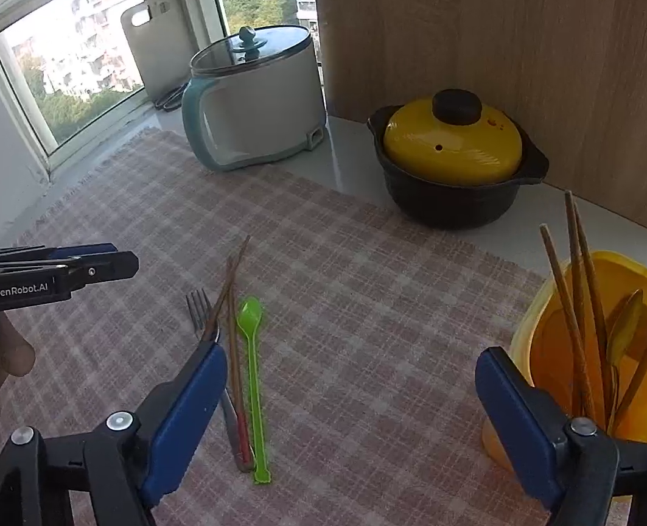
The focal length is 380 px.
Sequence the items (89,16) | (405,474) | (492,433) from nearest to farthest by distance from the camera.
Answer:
1. (492,433)
2. (405,474)
3. (89,16)

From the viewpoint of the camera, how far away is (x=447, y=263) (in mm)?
350

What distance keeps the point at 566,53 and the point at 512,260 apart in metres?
0.232

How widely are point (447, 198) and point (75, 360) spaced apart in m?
0.427

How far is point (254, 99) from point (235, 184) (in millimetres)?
116

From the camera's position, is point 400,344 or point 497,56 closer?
point 400,344

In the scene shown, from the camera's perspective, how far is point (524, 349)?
0.147 m

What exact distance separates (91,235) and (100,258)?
0.323 m

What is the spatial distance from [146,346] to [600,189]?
53.8 centimetres

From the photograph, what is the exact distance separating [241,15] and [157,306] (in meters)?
0.640

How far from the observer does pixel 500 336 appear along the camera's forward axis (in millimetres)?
293

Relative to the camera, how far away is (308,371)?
30.7 cm

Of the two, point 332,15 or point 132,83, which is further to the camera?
point 132,83

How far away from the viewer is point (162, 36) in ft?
2.134

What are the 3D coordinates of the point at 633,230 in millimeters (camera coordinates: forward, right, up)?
(335, 372, 34)

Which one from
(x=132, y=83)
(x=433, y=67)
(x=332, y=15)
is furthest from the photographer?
(x=132, y=83)

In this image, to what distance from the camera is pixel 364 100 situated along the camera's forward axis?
503mm

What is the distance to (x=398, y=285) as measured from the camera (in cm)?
34.5

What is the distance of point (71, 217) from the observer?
0.512 meters

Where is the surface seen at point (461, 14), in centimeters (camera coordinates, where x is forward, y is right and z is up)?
(32.9, 15.0, 27.5)

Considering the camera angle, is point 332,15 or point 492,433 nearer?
point 492,433

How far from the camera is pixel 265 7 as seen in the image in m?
0.610

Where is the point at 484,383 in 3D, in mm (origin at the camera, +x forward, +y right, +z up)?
(102, 48, -37)
